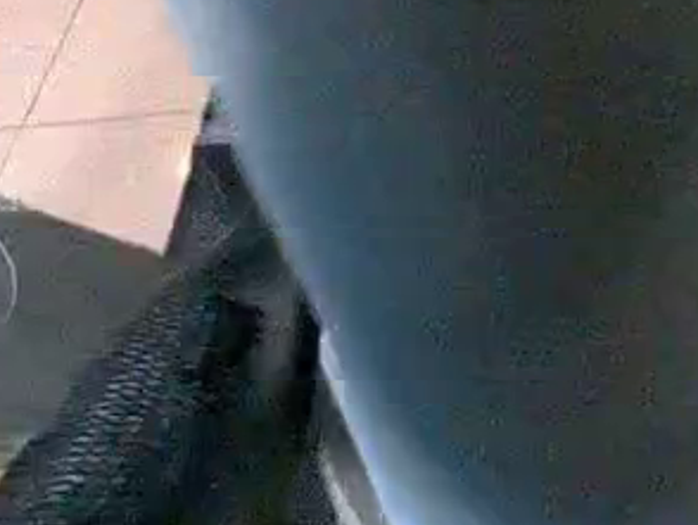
Prompt: Depth estimate for the leg @ (544,58), please. Use cm. Digits only.
Response: 4.9

Prompt: distance camera the spot at (183,426)
Use cm. Digits only.
Response: 7.4

Prompt: Estimate depth: the spot at (381,81). Use cm. Digits only.
Response: 5.2

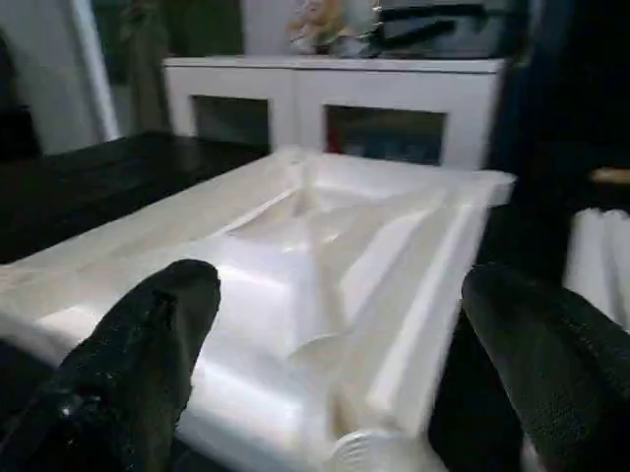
Prompt: Depth estimate for the spot at (570,315), please. Use cm. Digits only.
Response: 7.1

Prompt: distance camera the spot at (377,408)
Use cm. Digits only.
Response: 23.2

Prompt: Estimate depth: the spot at (572,454). Use cm. Digits only.
Response: 6.6

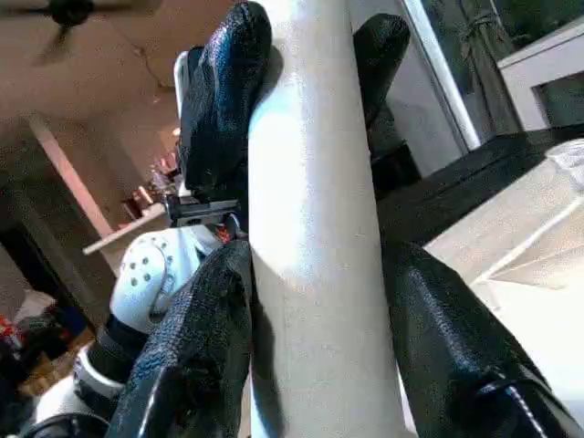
Prompt: Depth estimate for the tube @ (315,229), please. Use cm. Digits only.
Response: 9.9

Prompt: distance camera the spot at (320,182)
Use cm. Digits only.
Response: 10.3

Prompt: Estimate depth: the spot at (278,373). Use cm. Digits only.
Response: 8.9

